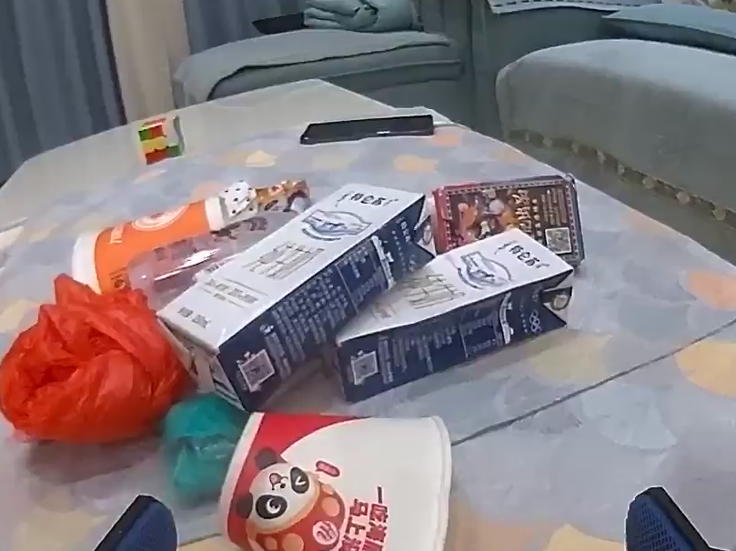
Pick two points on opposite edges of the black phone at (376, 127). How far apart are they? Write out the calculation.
Real span: about 16.5 cm
Endpoints: (301, 134), (434, 123)
Span in the image = sqrt((434 - 301)^2 + (134 - 123)^2) = 133 px
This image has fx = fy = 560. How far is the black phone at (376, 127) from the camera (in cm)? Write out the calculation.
Depth = focal length * real span / span in the image = 560 * 16.5 / 133 = 69.5 cm
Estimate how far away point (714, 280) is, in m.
0.33
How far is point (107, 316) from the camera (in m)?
0.24
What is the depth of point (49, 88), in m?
1.72
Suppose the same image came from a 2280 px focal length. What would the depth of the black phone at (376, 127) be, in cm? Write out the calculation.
Depth = focal length * real span / span in the image = 2280 * 16.5 / 133 = 282.9 cm
